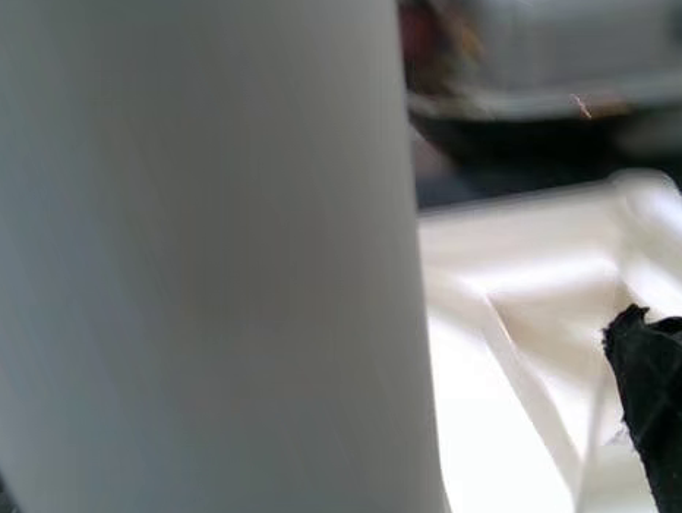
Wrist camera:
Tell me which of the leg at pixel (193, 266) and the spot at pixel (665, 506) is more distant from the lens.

the spot at pixel (665, 506)

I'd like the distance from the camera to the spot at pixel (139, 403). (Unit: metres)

0.048 m

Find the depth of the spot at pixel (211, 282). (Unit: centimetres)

4.6 cm

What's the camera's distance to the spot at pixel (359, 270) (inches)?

2.1 in

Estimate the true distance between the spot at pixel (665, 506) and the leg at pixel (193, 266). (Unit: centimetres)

7.3 cm

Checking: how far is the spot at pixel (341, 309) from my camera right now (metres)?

0.052 m

